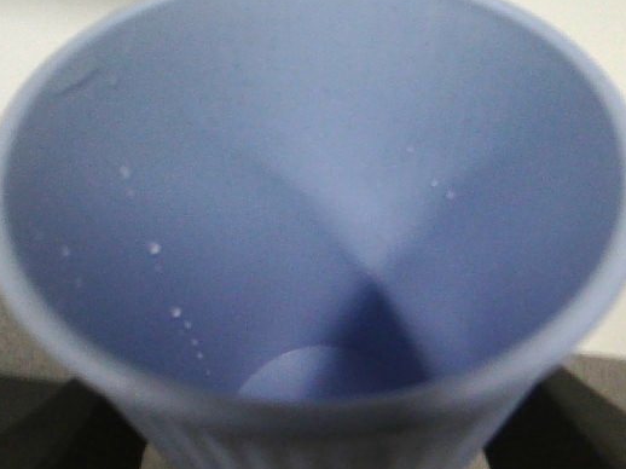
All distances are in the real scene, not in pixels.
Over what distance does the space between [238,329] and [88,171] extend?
0.064m

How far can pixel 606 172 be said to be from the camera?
0.256 ft

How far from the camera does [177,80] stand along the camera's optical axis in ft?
0.348

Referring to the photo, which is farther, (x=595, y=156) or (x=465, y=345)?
(x=465, y=345)

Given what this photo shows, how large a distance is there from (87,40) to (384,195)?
2.70 inches

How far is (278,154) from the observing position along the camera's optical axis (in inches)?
5.00

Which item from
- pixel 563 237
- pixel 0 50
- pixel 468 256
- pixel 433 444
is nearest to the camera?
pixel 433 444

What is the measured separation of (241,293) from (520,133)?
0.075 meters

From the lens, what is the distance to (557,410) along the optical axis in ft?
0.293

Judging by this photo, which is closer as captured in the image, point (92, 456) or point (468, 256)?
point (92, 456)

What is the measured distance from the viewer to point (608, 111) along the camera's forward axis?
0.079 meters

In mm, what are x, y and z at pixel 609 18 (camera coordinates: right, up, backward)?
(196, 142, -385)

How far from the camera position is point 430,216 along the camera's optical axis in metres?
0.128

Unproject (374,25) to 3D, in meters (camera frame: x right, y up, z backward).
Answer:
(0.011, 0.039, -0.108)

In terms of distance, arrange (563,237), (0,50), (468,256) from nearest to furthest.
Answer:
(563,237)
(468,256)
(0,50)

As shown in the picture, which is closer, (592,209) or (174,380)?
(592,209)

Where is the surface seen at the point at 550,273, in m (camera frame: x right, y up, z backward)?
(0.036, -0.006, -0.090)

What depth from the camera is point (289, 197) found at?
0.135 metres

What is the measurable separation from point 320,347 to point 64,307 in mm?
93

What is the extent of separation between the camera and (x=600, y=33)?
1.282 feet

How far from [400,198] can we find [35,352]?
42.3cm

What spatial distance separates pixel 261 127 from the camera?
121 millimetres
